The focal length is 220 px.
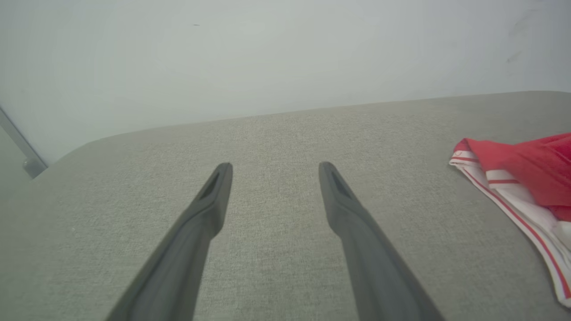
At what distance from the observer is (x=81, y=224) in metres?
0.225

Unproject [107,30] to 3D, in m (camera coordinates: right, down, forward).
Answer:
(-0.413, -0.289, 0.483)

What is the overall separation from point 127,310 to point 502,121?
18.29 inches

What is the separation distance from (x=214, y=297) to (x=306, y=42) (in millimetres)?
543

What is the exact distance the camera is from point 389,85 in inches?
23.92

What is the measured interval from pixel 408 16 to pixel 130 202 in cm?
67.4

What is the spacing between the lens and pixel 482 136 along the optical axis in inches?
11.27

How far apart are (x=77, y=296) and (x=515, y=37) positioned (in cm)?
98.8

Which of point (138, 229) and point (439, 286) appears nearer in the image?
point (439, 286)

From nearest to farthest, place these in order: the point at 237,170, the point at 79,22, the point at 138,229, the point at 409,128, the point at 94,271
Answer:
the point at 94,271 < the point at 138,229 < the point at 237,170 < the point at 409,128 < the point at 79,22

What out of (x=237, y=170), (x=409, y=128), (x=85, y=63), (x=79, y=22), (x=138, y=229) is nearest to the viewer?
(x=138, y=229)

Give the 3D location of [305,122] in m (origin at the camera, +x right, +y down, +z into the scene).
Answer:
(0.036, -0.055, 0.379)

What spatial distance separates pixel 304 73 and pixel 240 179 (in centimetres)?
41.0

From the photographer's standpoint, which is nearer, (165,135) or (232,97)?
(165,135)

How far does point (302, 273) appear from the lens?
167mm

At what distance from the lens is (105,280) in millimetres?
173

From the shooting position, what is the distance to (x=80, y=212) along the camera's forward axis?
242 mm

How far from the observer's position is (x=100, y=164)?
33.0 cm

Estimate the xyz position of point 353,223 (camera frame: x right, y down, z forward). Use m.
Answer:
(0.023, 0.024, 0.074)

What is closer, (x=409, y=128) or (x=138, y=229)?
(x=138, y=229)

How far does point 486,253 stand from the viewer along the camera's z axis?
0.539ft

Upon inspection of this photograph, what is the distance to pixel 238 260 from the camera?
0.588 feet

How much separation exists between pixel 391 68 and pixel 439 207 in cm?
49.4
